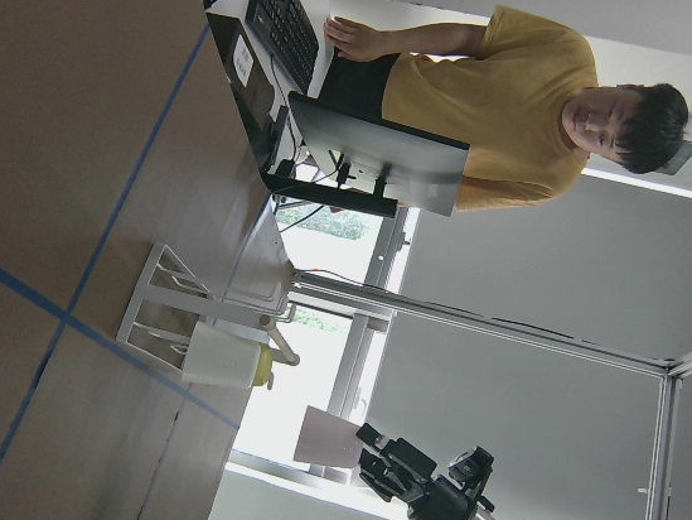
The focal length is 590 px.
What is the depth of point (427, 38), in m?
1.54
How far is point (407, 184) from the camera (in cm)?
122.4
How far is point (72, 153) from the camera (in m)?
0.54
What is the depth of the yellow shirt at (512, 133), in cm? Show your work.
True size ≈ 41.9 cm
Edges: (475, 59), (545, 199)
Size in the image = √((545 - 475)² + (199 - 59)²) = 157 px
Depth = focal length · true size / size in the image = 590 · 41.9 / 157 = 157.5 cm
